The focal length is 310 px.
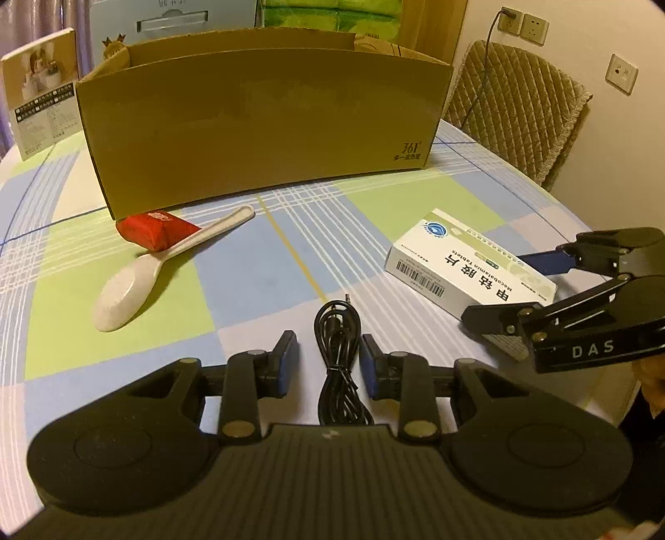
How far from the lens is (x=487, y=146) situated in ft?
2.650

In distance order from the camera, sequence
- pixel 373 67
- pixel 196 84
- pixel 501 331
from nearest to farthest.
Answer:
pixel 501 331, pixel 196 84, pixel 373 67

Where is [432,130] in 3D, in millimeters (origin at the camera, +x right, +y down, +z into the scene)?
(111, -148, 303)

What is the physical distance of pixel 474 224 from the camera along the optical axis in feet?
0.929

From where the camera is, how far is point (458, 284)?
0.181 metres

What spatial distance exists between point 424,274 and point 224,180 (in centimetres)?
18.0

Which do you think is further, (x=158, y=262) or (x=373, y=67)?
(x=373, y=67)

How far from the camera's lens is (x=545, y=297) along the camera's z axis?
0.536 ft

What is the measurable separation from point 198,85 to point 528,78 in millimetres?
876

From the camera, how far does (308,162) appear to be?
10.81 inches

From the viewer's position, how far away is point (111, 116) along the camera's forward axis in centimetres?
16.1

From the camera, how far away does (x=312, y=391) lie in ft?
0.500

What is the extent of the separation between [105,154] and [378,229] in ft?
0.763

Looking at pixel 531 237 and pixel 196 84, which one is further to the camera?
pixel 531 237

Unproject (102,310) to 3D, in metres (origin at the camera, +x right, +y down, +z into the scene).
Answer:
(-0.145, 0.028, 0.156)

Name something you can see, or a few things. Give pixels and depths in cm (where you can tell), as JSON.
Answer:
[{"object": "open cardboard box", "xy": [266, 124], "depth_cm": 22.7}, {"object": "red packet", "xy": [155, 229], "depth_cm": 18.2}, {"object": "coiled black cable", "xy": [339, 357]}, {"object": "white spoon", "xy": [145, 273], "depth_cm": 17.4}]

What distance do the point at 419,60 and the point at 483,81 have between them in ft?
2.416

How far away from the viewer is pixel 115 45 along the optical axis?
11.56 inches
